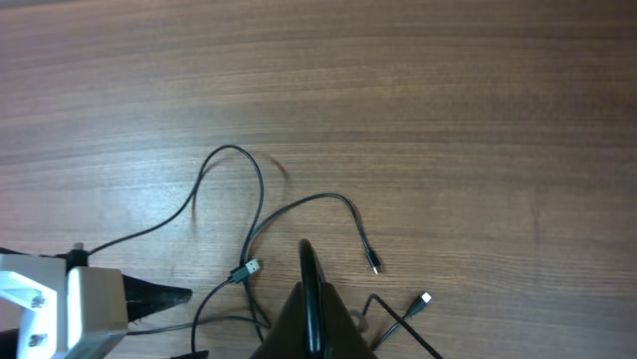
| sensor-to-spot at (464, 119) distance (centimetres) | 34.6 |
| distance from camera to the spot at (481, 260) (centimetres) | 31.3 |
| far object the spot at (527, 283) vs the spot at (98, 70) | spot at (98, 70) |
